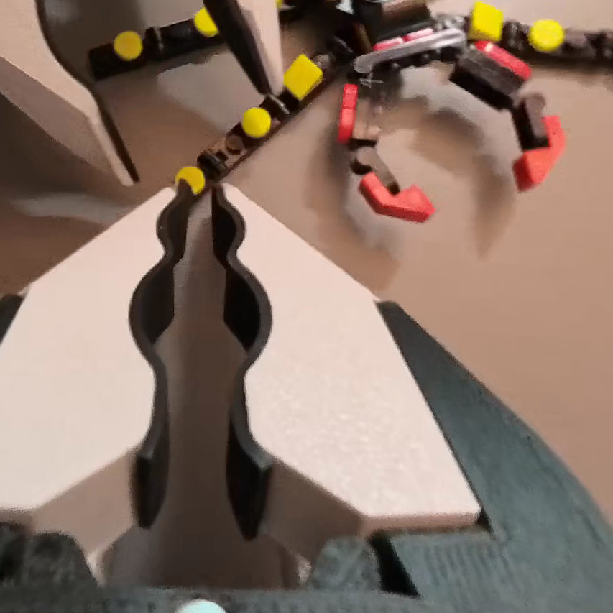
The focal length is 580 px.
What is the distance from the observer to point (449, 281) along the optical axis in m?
0.16

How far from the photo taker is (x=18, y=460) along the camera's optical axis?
6.6 cm

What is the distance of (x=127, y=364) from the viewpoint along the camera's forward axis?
0.08 meters

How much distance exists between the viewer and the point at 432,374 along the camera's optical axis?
0.287ft

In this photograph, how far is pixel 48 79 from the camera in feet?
0.36

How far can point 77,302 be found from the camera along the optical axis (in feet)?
0.29

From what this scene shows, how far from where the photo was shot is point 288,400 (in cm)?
8.0

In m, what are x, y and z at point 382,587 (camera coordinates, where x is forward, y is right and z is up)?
(0.066, 0.007, -0.028)

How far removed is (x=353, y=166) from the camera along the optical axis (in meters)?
0.15

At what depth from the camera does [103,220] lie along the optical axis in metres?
0.15
